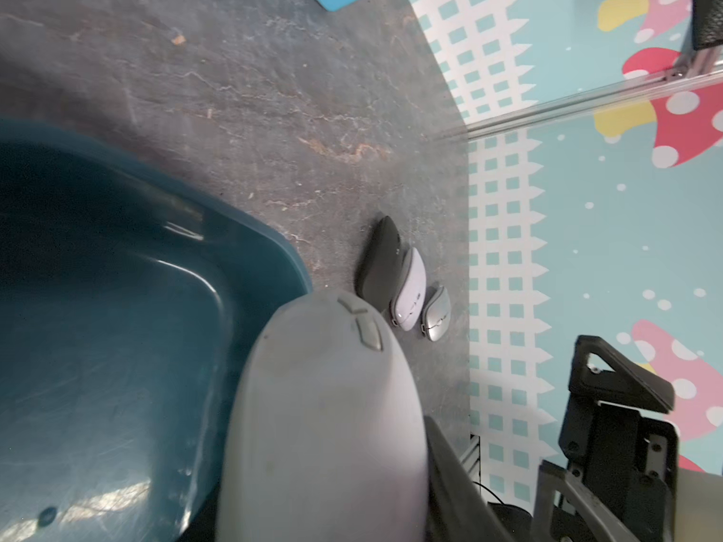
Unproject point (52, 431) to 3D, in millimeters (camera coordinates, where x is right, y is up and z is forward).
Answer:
(-126, -61, 124)

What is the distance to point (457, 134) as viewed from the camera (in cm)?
73.0

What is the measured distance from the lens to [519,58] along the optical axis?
0.670 m

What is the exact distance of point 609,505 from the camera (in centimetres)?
24.9

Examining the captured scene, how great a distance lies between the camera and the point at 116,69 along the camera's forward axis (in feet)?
0.485

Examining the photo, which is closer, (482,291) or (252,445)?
(252,445)

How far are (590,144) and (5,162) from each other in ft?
3.145

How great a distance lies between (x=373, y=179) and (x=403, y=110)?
15.5 centimetres

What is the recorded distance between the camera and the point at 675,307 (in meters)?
0.651

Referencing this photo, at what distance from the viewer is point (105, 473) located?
5.52 inches

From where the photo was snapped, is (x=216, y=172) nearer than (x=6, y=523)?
No

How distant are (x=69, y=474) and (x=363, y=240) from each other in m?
0.281

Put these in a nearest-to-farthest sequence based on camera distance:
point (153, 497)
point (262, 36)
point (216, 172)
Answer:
point (153, 497) → point (216, 172) → point (262, 36)

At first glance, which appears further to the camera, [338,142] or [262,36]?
[338,142]

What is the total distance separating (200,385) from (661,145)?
934 mm

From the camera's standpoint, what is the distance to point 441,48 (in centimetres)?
64.5

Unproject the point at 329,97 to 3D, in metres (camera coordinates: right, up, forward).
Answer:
(-0.032, 0.158, 0.304)

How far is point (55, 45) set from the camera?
5.02 inches

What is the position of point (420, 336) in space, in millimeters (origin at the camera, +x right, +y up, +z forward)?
(88, -92, 494)

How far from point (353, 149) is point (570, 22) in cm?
55.1

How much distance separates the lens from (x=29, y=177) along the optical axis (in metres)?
0.100

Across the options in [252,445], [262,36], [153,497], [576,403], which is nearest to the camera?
[252,445]

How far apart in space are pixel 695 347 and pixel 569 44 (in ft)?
1.898
